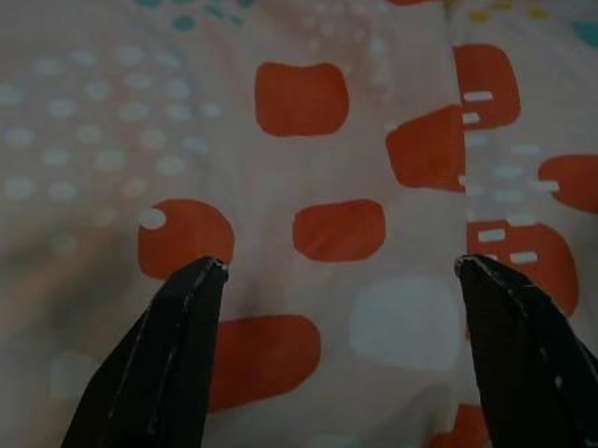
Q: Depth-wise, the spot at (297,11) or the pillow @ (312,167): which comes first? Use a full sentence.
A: Of the spot at (297,11) and the pillow @ (312,167), nearest the camera position is the pillow @ (312,167).
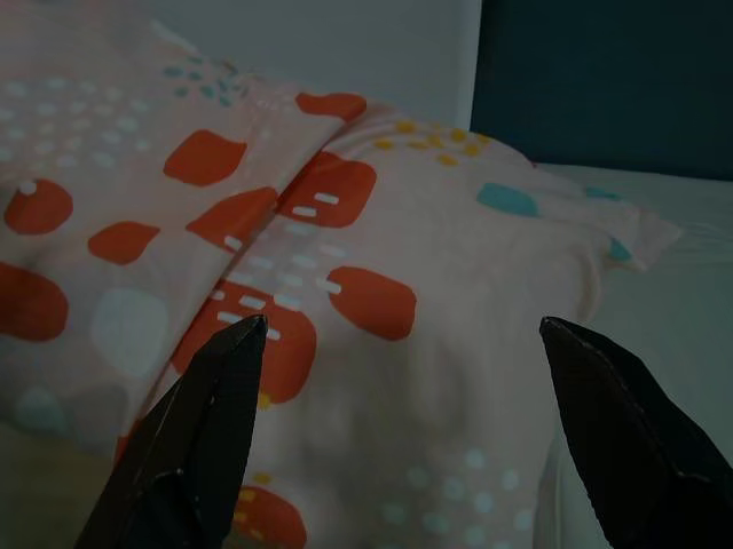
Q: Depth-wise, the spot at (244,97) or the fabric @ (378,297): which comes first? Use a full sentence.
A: Of the spot at (244,97) and the fabric @ (378,297), nearest the camera position is the fabric @ (378,297).
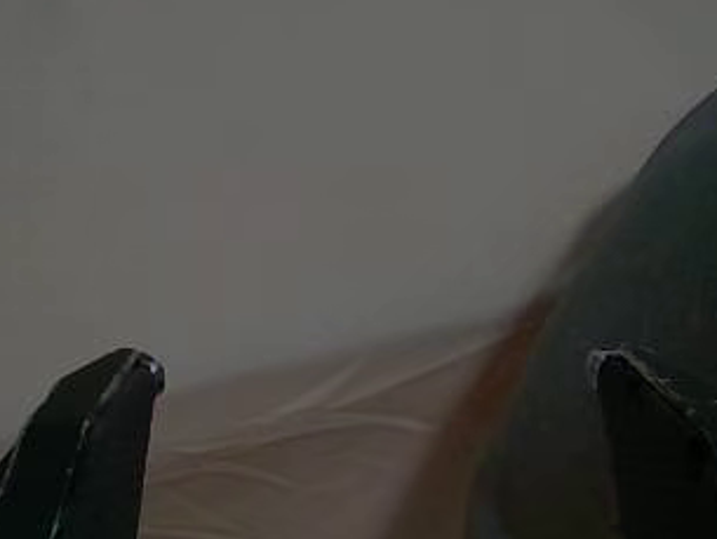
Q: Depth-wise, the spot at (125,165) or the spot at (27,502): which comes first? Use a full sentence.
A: Of the spot at (125,165) and the spot at (27,502), nearest the camera position is the spot at (27,502).
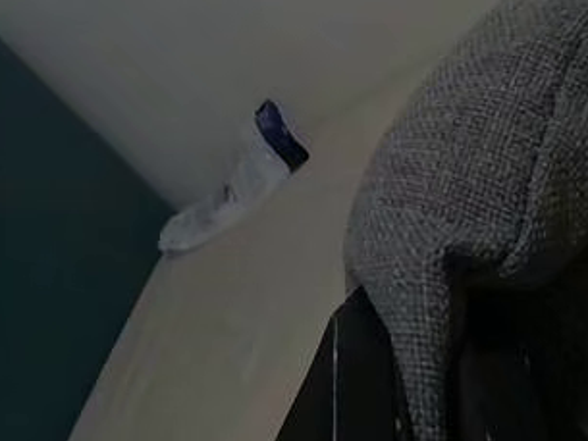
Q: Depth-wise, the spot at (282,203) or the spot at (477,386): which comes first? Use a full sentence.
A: Of the spot at (282,203) and the spot at (477,386), nearest the camera position is the spot at (477,386).
